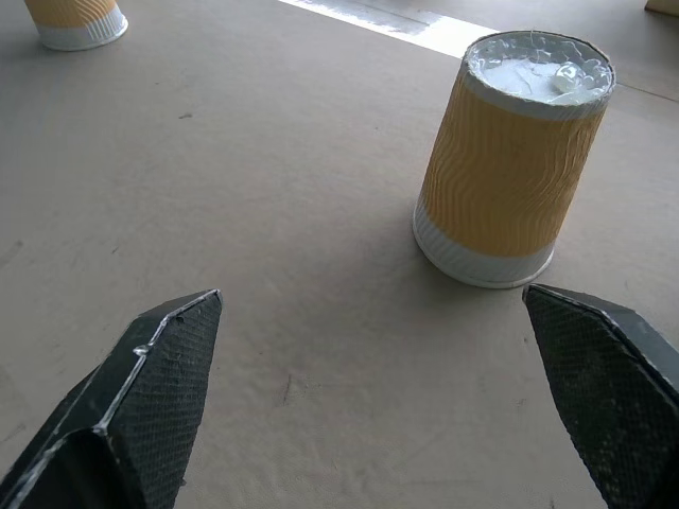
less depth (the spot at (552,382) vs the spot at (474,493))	The spot at (552,382)
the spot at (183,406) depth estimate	77 millimetres
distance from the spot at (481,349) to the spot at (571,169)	74 millimetres
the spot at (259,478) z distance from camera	138 millimetres
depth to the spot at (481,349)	160 millimetres
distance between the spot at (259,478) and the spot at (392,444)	46 millimetres
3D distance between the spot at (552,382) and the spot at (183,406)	76 millimetres
